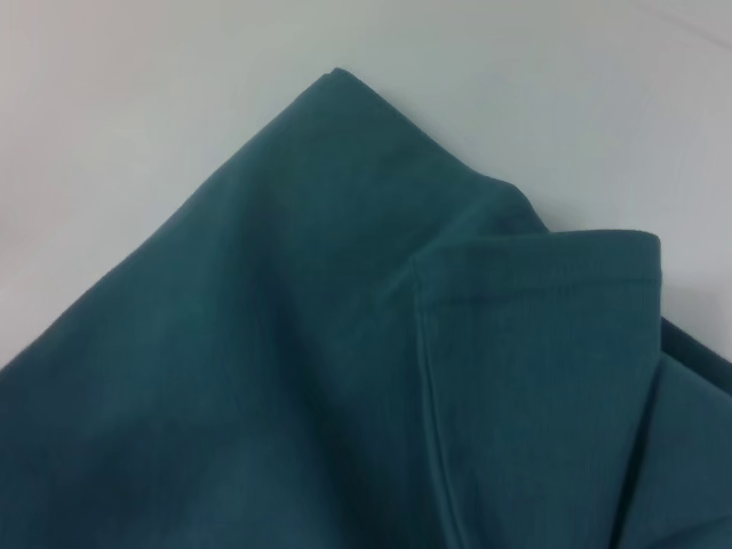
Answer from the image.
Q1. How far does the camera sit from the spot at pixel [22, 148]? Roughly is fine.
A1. About 36 cm

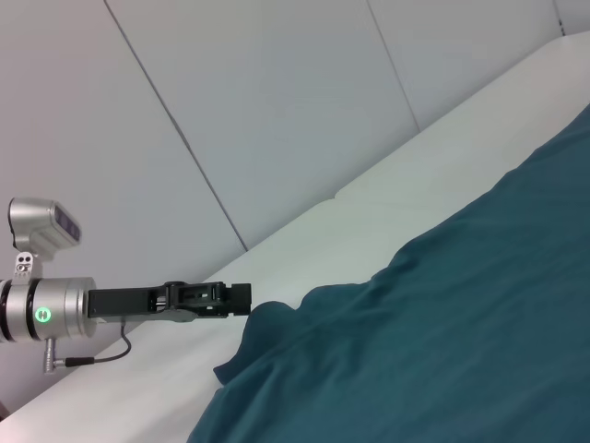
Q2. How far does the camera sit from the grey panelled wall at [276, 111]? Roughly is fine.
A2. About 88 cm

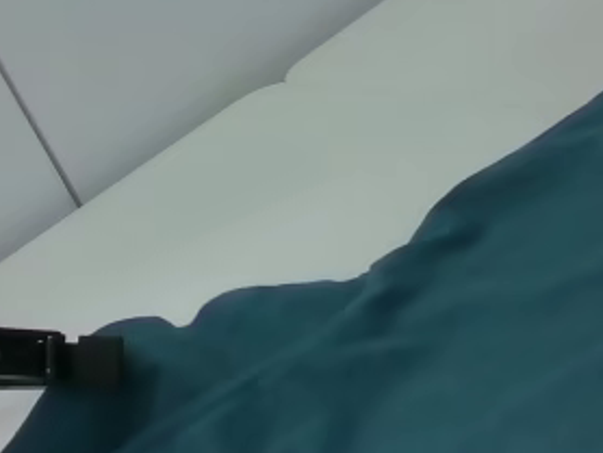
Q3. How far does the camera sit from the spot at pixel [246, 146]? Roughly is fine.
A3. About 82 cm

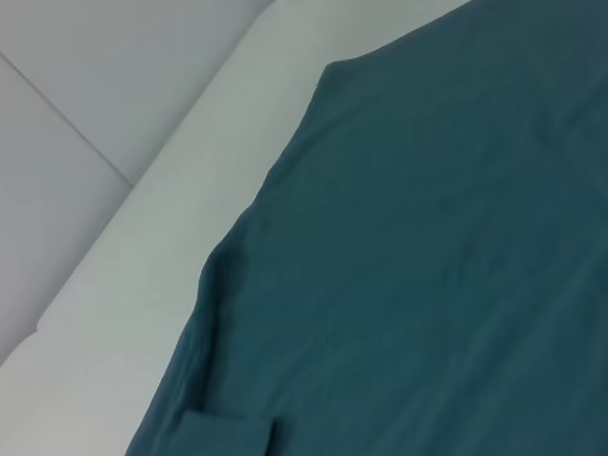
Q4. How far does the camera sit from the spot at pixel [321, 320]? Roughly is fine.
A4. About 49 cm

